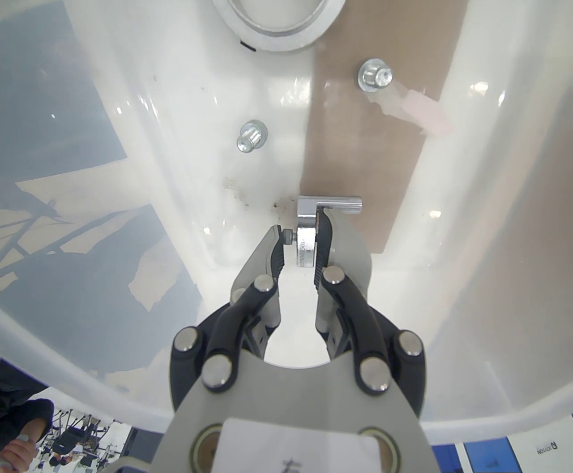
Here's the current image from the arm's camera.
What is the distance between the camera and the brown cardboard sheet seen at (373, 143) in mm? Roughly is fine. Digits only.
111
What is the direct line distance between point (258, 339) and the disc-shaped flange seen at (309, 216) in mm? Roughly is fine. Digits only.
64
Tell me how far it is between the brown cardboard sheet seen at (373, 143) and point (365, 310). In mm, please. Roughly is fine. Digits only.
83
